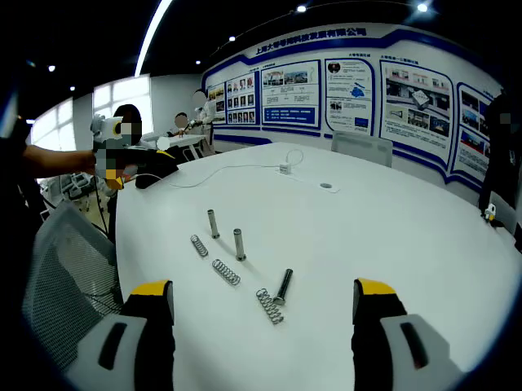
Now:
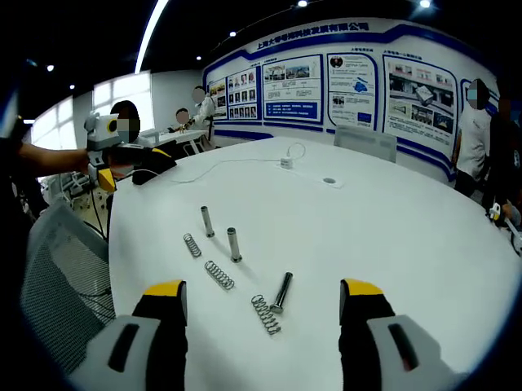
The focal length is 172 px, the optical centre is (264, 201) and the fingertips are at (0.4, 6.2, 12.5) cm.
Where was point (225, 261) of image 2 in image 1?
[231, 260]
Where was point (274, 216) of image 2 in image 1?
[275, 218]
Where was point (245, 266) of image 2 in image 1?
[249, 264]
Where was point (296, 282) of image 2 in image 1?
[296, 277]
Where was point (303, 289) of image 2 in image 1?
[303, 284]
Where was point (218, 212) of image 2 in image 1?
[221, 214]
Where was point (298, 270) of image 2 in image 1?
[297, 268]
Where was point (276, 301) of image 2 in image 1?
[279, 294]
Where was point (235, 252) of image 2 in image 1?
[240, 251]
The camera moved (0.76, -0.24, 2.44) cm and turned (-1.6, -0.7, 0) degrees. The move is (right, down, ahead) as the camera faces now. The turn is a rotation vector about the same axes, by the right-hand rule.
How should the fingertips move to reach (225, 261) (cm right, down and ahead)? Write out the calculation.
Same point in image 1: (231, 260)
Lens distortion: small
Without the rotation = (231, 260) rotated by (1.6, 0.7, 0) degrees = (233, 255)
Shift in x = 233 − 225 = 8 px, too small to triangulate
Depth by eye ≈ 24.5 cm
Right of the camera ≈ -5.8 cm
Down from the camera ≈ 9.1 cm
Offset = (right, down, depth) − fingertips = (-5.8, 9.1, 24.5) − (0.4, 6.2, 12.5) = (-6.2, 2.9, 12.0) cm
Between the fingers? no
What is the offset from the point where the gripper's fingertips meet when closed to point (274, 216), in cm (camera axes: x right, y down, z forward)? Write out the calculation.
Same point in image 1: (275, 218)
Lens distortion: small
Without the rotation = (275, 218) rotated by (1.6, 0.7, 0) degrees = (277, 213)
Shift in x = 277 − 274 = 3 px, too small to triangulate
Depth by eye ≈ 34.7 cm
Right of the camera = (x − centre x) × depth ÷ focal length = (274 − 264) × 34.7 ÷ 172 = 2.0 cm
Down from the camera = (y − centre y) × depth ÷ focal length = (216 − 201) × 34.7 ÷ 172 = 3.0 cm
Offset = (right, down, depth) − fingertips = (2.0, 3.0, 34.7) − (0.4, 6.2, 12.5) = (1.6, -3.2, 22.2) cm
Between the fingers? no
